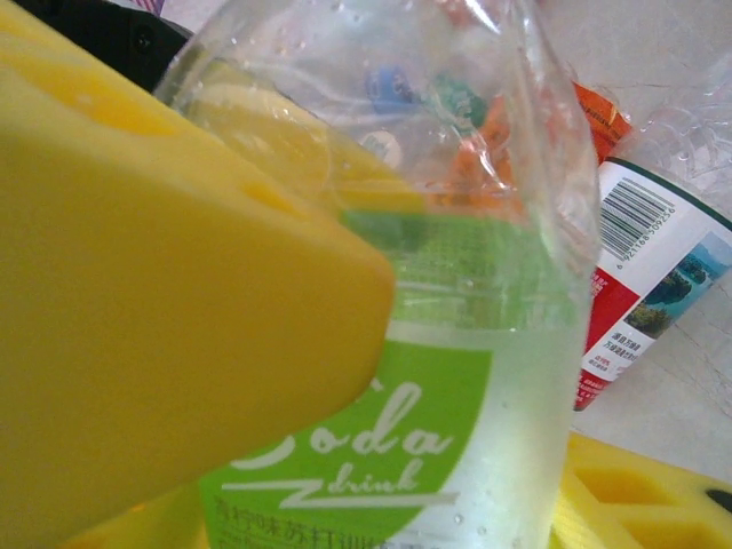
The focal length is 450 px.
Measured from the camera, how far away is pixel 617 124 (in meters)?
0.186

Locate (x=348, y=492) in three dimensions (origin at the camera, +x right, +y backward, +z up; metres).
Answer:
(-0.001, -0.051, -0.025)

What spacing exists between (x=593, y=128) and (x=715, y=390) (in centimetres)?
12.6

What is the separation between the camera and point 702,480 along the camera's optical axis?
0.213 feet

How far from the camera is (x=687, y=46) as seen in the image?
0.690ft

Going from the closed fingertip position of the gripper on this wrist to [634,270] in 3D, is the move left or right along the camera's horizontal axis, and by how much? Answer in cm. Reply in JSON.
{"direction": "right", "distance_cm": 9.9}

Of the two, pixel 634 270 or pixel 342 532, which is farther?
pixel 634 270

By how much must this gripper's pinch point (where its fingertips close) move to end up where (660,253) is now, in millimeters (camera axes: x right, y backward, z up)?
(106, -67, 43)

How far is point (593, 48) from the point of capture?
0.775ft

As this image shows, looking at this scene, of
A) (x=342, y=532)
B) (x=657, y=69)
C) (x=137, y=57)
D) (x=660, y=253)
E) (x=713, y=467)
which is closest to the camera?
(x=342, y=532)

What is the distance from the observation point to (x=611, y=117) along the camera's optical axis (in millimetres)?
184

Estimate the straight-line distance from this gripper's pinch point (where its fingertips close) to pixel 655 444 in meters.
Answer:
0.181

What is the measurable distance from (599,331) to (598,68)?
14.8 centimetres

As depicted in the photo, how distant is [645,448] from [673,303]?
0.083m

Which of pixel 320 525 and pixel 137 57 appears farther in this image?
pixel 137 57

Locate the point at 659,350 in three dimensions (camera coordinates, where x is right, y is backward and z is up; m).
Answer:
(0.139, -0.207, -0.035)

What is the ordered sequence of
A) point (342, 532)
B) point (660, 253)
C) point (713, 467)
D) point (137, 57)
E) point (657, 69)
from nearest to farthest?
point (342, 532) < point (137, 57) < point (660, 253) < point (713, 467) < point (657, 69)

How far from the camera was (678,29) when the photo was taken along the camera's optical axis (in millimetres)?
213

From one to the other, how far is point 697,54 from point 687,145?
0.247ft

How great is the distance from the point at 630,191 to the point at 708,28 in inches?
4.32

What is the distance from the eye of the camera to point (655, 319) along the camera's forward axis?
0.169m

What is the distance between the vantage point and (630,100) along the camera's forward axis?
22.3cm

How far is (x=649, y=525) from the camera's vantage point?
0.057 m

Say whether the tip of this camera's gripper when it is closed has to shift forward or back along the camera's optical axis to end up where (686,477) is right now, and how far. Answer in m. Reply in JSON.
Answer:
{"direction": "back", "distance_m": 0.027}

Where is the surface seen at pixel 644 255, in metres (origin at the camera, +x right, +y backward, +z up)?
(0.103, -0.162, 0.007)

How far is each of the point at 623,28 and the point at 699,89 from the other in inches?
2.02

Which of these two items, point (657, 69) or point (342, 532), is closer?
point (342, 532)
